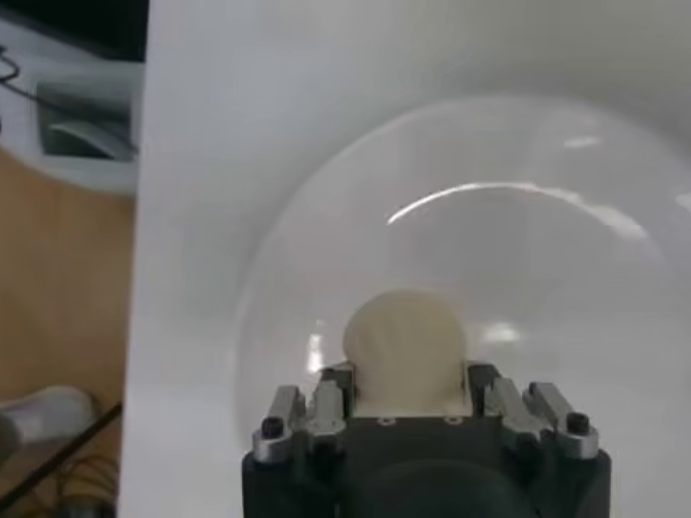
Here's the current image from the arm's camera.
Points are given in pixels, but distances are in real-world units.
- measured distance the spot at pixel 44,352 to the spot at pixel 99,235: 31 cm
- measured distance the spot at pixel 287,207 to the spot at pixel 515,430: 18 cm
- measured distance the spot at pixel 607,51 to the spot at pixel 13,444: 131 cm
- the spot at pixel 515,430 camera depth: 14 cm
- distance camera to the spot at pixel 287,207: 28 cm
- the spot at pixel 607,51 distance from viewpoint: 25 cm
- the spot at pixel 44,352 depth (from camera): 117 cm
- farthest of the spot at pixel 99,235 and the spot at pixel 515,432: the spot at pixel 99,235
